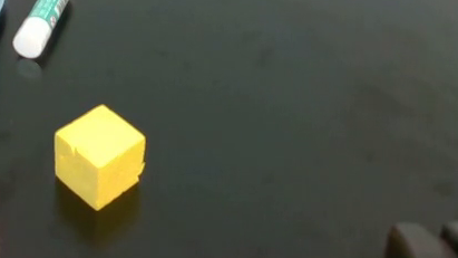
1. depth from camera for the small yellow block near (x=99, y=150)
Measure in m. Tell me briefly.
The range from the camera to the small yellow block near (x=99, y=150) is 0.344 m.
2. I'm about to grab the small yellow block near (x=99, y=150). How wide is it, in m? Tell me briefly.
To grasp the small yellow block near (x=99, y=150), the gripper must open about 0.051 m.
